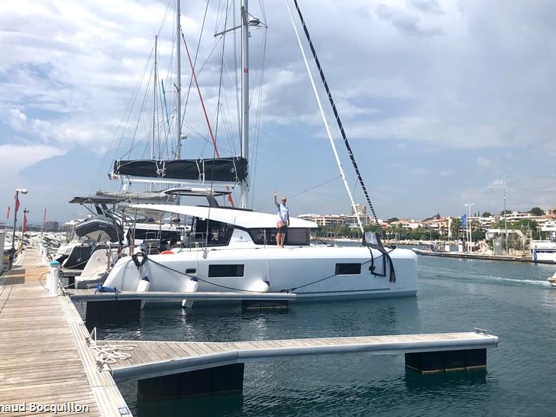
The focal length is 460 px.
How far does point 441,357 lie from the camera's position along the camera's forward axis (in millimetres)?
9822

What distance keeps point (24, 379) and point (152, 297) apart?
27.7ft

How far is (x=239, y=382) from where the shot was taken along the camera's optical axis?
8381mm

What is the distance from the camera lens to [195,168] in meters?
17.9

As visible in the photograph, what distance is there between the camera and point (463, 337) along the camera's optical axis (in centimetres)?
985

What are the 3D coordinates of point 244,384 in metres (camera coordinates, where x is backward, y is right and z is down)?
(-8.89, -0.66, 3.41)

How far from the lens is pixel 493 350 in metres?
11.7

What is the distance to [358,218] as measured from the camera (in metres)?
17.6

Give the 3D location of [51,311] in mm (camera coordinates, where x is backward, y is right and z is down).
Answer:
(-10171, -5059, 2296)

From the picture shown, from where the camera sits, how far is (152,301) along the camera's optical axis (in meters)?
14.6

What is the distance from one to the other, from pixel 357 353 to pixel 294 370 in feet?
5.49

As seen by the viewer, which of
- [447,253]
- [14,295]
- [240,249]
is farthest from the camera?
[447,253]

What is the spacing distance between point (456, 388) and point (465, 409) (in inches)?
39.2

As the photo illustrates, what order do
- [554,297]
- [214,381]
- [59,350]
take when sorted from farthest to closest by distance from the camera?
[554,297] → [214,381] → [59,350]

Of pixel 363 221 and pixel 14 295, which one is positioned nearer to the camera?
pixel 14 295

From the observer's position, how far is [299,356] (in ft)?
27.5

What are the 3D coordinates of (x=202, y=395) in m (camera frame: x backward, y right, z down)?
(-8.11, -1.35, 3.31)

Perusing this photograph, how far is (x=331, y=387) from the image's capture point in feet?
29.2

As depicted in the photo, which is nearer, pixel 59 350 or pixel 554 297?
pixel 59 350

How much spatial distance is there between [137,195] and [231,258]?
18.3 ft

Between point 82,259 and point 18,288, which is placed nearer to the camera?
point 18,288

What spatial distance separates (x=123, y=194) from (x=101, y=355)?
12.4 m

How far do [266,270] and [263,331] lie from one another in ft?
10.1
